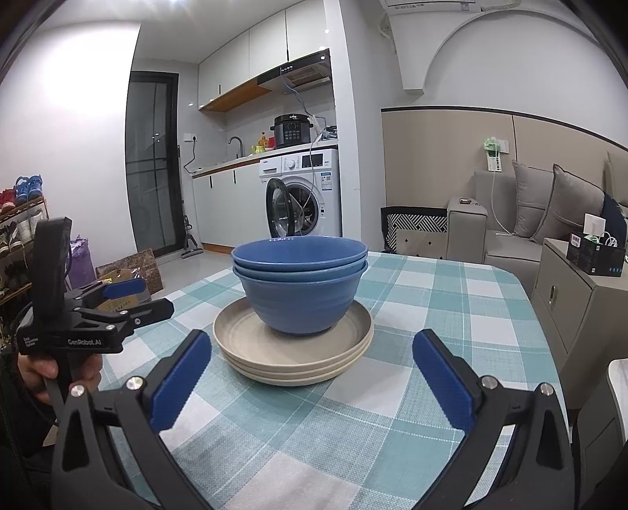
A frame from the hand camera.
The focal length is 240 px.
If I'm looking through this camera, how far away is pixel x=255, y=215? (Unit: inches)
The camera is 77.5 in from pixel x=255, y=215.

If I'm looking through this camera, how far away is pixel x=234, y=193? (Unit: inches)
The camera is 80.0 in from pixel x=234, y=193.

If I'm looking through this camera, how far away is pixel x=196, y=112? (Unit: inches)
The camera is 86.0 in from pixel x=196, y=112.

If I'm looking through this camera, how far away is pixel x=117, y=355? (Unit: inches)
The camera is 10.1 in from pixel x=117, y=355.

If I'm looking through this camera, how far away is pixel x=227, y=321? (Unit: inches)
The camera is 12.1 in from pixel x=227, y=321.

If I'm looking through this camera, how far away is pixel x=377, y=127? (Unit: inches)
The camera is 59.8 in from pixel x=377, y=127.

